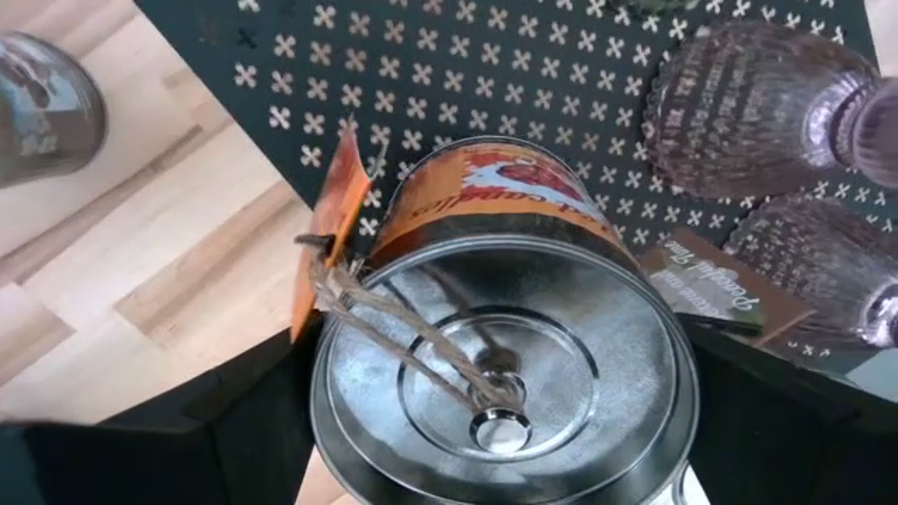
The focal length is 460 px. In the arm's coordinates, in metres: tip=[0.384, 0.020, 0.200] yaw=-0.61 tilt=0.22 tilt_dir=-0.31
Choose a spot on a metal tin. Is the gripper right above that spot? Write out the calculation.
Metal tin: pixel (500, 257)
Spot straight below the gripper: (494, 336)
Error right in the picture ≈ -0.006 m
Error up in the picture ≈ 0.026 m
Picture right, in the arm's axes = (cos(yaw), sin(yaw)) = (cos(-0.61), sin(-0.61)) = (0.820, -0.573)
Picture up, in the arm's axes = (-sin(yaw), cos(yaw)) = (0.573, 0.820)
Move = error right × picture right + error up × picture up = -0.006 × (0.820, -0.573) + 0.026 × (0.573, 0.820) = (0.010, 0.025) m
Goal = tip + move = (0.384, 0.020) + (0.010, 0.025) = (0.394, 0.045) m
Length of the move = √(0.010² + 0.025²) = 0.027 m
Lined up (within 0.02 m)? 0.027 ≥ 0.02, so no
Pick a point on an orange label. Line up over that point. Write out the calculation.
Orange label: pixel (491, 177)
Spot straight below the gripper: (494, 336)
Error right in the picture ≈ 0.001 m
Error up in the picture ≈ 0.036 m
Picture right, in the arm's axes = (cos(yaw), sin(yaw)) = (cos(-0.61), sin(-0.61)) = (0.820, -0.573)
Picture up, in the arm's axes = (-sin(yaw), cos(yaw)) = (0.573, 0.820)
Move = error right × picture right + error up × picture up = 0.001 × (0.820, -0.573) + 0.036 × (0.573, 0.820) = (0.021, 0.029) m
Goal = tip + move = (0.384, 0.020) + (0.021, 0.029) = (0.405, 0.049) m
Length of the move = √(0.021² + 0.029²) = 0.036 m
Lined up before the move (within 0.02 m)? 0.036 ≥ 0.02, so no
